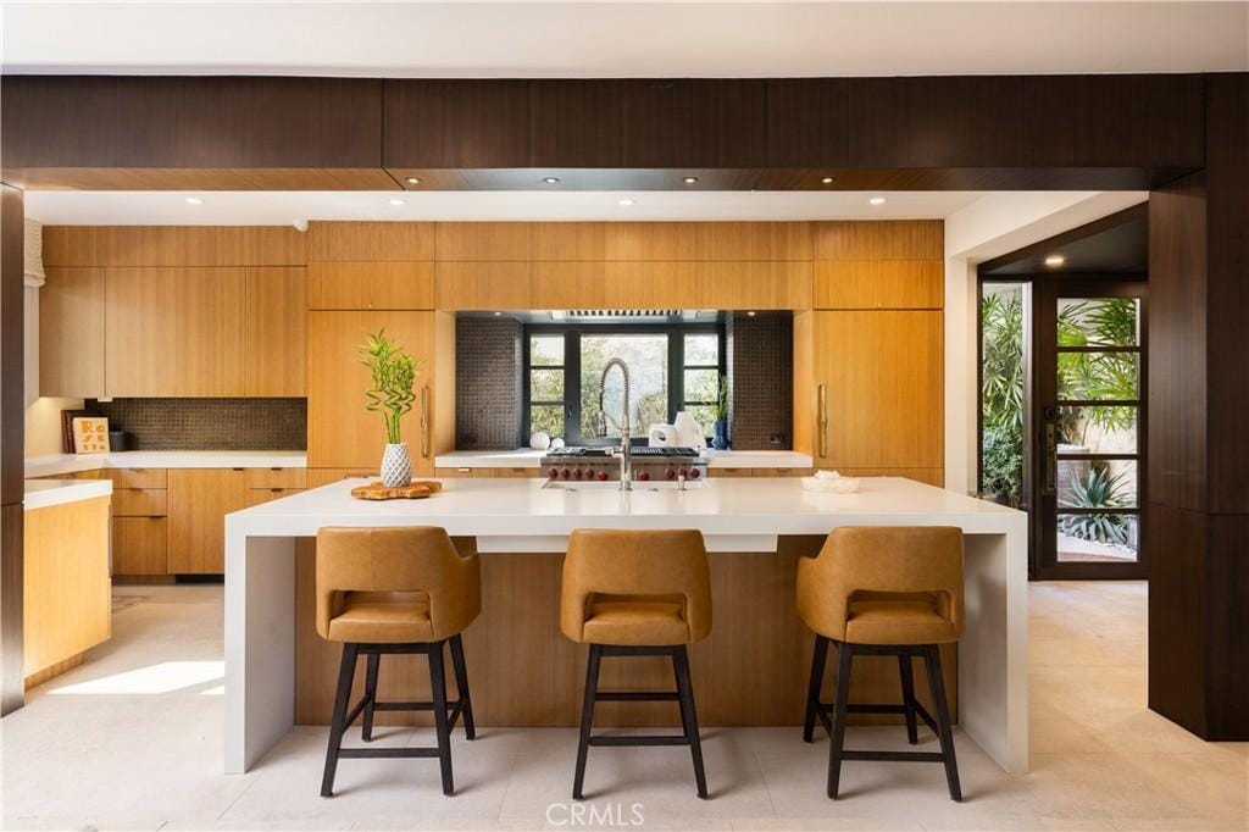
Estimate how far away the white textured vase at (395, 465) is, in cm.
277.3
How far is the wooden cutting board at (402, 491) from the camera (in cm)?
271.9
